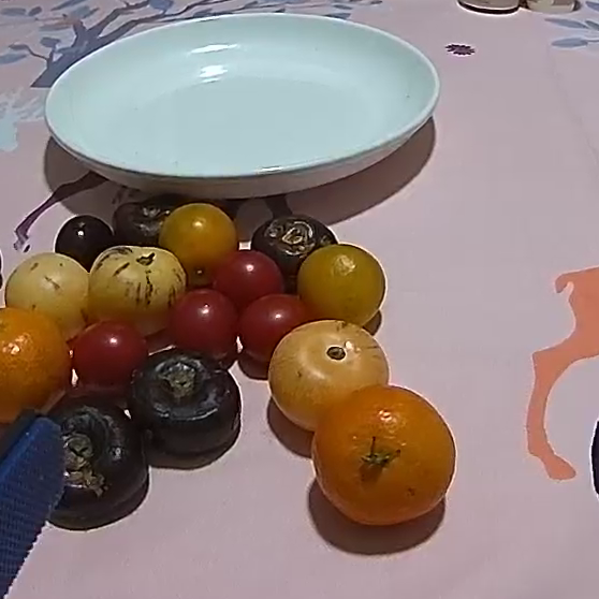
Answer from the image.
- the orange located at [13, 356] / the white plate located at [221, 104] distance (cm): 27
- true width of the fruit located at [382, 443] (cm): 4
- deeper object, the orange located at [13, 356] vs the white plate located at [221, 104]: white plate
